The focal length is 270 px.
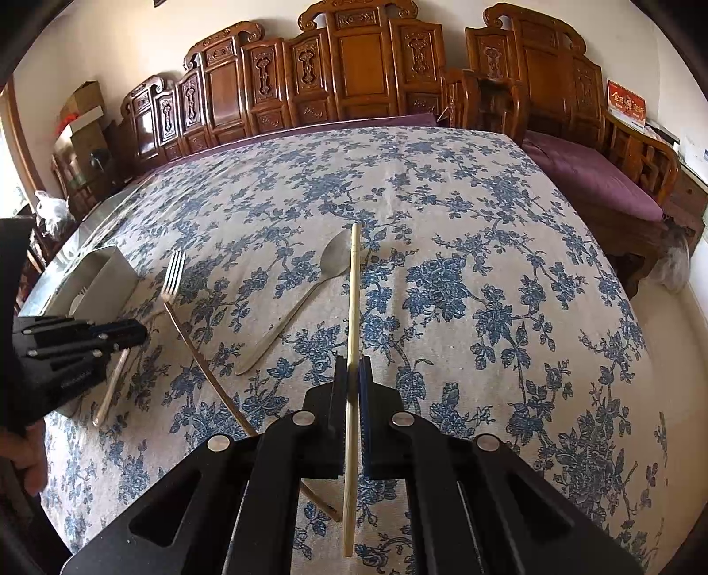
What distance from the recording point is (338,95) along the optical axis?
0.94 metres

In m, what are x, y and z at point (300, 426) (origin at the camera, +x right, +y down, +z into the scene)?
(-0.016, 0.039, 0.075)

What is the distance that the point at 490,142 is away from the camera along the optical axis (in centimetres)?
40.5

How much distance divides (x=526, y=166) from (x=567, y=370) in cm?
35.0

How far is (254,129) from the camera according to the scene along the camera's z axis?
1086mm

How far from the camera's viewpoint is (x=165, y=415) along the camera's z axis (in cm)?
15.1

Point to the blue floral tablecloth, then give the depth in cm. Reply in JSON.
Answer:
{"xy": [487, 274], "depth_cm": 19.8}

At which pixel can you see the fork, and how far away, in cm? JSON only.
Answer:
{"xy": [171, 277], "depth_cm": 24.9}

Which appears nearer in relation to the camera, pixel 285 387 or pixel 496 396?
pixel 496 396

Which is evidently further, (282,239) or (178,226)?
(178,226)

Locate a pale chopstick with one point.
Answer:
(353, 288)

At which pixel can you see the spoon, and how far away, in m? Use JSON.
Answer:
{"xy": [336, 255], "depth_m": 0.226}

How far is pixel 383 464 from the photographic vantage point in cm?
6.6

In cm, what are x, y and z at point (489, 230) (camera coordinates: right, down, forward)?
(13.0, -6.5, 23.2)

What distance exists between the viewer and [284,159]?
0.42 meters

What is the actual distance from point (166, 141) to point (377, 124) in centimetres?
130.0

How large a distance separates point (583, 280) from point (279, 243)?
29.1 cm

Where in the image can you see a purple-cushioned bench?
(589, 173)

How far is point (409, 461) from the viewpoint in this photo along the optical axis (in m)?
0.07

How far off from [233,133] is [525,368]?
1.49 m

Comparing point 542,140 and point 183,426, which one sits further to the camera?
point 542,140

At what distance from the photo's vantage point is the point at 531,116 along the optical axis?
0.78m
